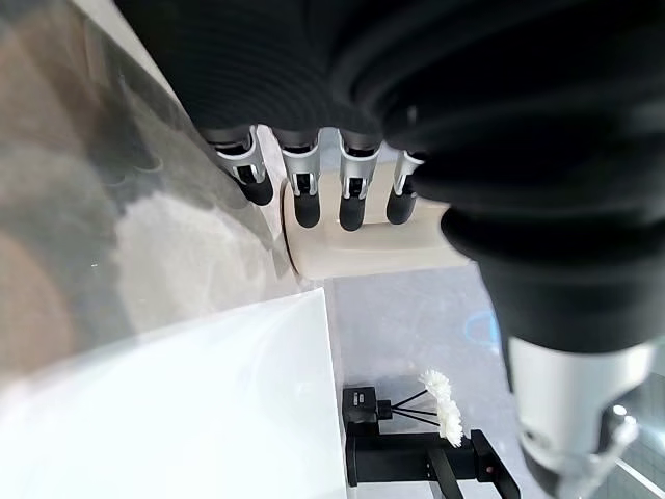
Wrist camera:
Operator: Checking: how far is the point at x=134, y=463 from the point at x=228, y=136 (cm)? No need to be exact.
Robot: Approximately 9 cm
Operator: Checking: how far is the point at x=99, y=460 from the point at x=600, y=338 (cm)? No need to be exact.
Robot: Approximately 11 cm
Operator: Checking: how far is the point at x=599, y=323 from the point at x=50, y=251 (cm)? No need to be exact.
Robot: Approximately 11 cm
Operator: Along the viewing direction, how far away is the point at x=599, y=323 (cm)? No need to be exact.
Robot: Approximately 7 cm
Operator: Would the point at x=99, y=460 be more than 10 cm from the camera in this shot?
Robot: No
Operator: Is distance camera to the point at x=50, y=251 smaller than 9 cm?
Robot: Yes
